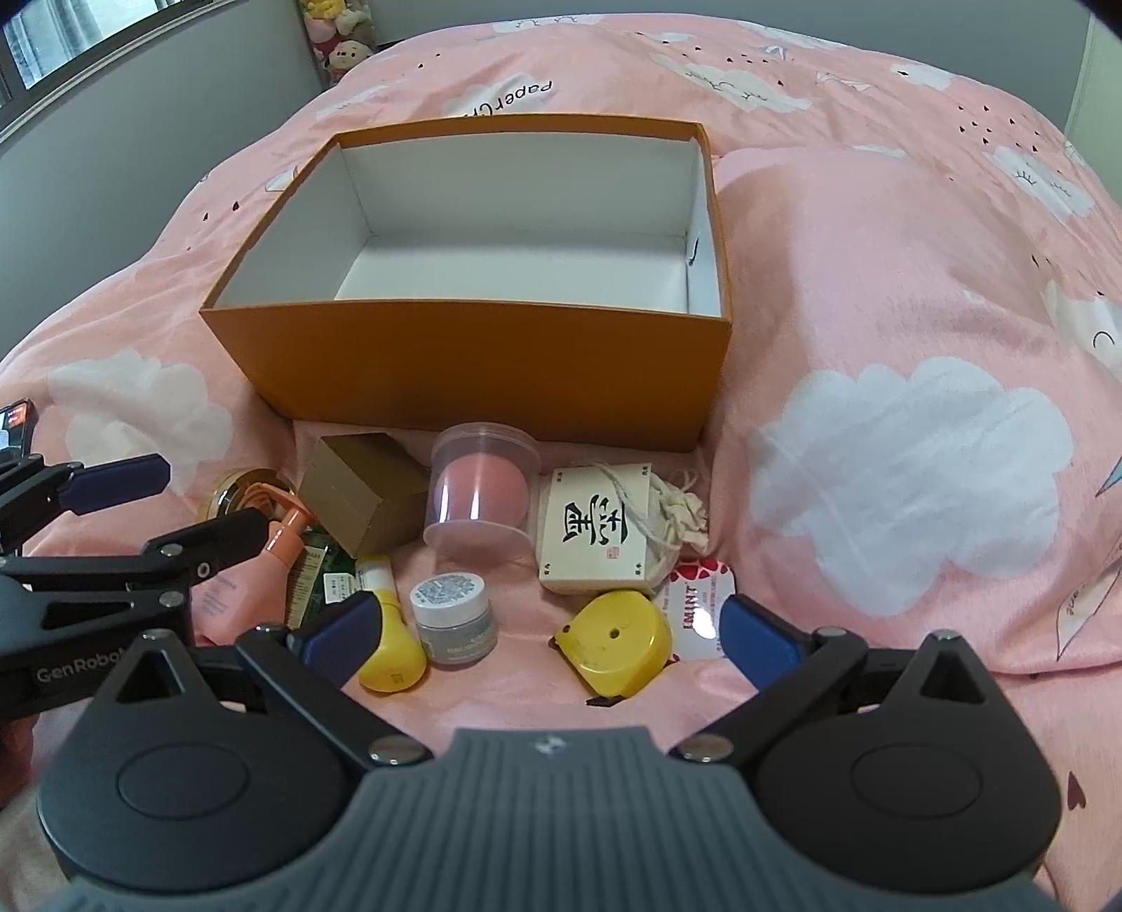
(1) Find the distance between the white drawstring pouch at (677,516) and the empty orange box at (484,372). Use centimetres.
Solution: Close to 12.4 centimetres.
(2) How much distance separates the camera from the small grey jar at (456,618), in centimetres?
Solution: It's roughly 24.4 centimetres from the lens.
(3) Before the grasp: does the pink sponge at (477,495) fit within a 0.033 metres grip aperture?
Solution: nope
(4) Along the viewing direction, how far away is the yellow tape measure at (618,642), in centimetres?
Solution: About 24.3 centimetres.
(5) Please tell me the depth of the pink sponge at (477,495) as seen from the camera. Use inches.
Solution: Roughly 10.5 inches.
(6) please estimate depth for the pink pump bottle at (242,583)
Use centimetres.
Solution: About 24.6 centimetres from the camera.
